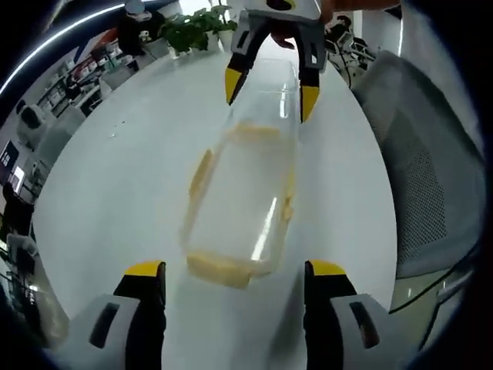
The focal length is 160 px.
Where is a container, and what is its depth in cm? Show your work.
Pixel: (242, 186)
Endpoints: (200, 163), (294, 181)
Size in the image = √((294 - 200)² + (181 - 163)²) = 96 px
True size ≈ 12.5 cm
Depth = focal length × true size / size in the image = 160 × 12.5 / 96 = 20.8 cm
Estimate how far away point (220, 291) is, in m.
0.136
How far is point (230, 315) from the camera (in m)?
0.122
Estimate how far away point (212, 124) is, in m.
0.261
